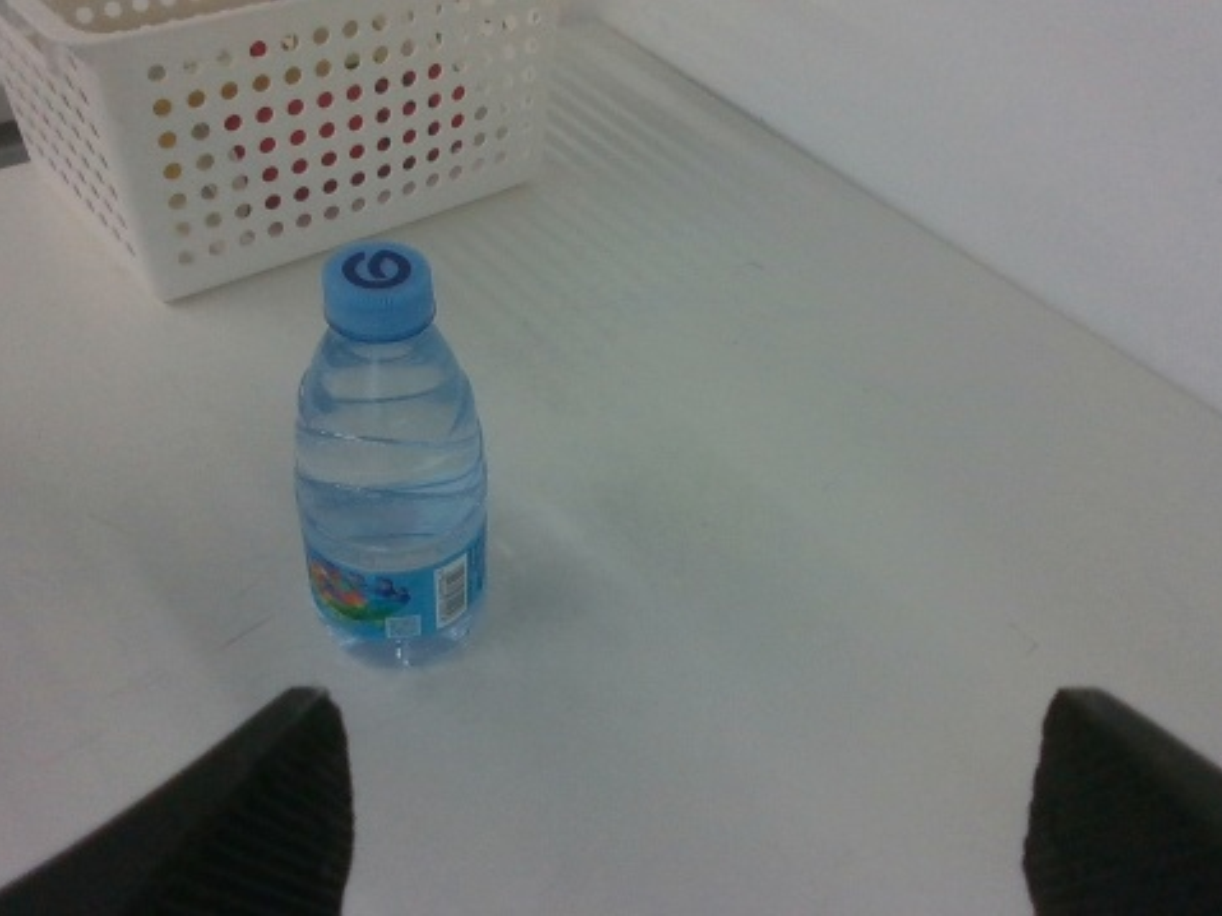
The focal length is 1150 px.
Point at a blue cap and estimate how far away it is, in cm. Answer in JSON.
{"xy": [373, 279], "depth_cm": 33.8}
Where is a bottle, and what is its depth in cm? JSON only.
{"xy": [391, 442], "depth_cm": 35.8}
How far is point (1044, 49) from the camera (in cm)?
60.3
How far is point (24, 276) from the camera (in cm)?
58.6
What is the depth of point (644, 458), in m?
0.541
